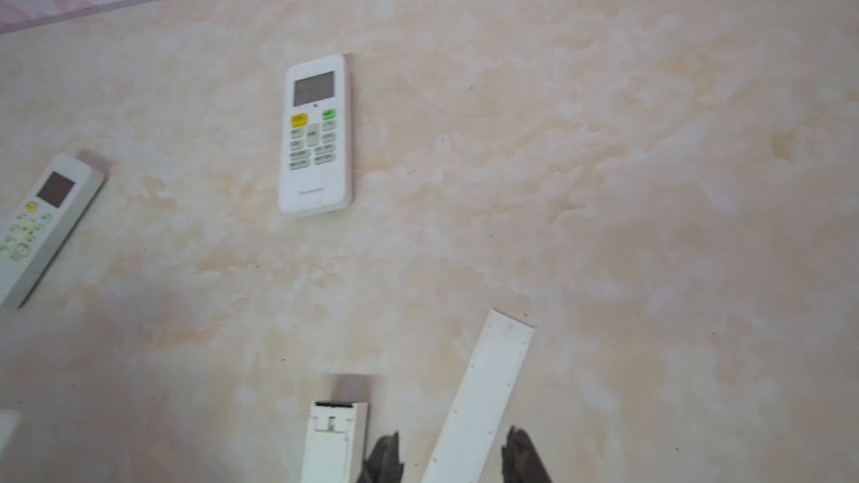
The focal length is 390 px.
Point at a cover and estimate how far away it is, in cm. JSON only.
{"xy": [479, 429], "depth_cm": 22.8}
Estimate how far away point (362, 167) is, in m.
0.31
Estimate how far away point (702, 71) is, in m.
0.27
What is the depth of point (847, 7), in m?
0.27
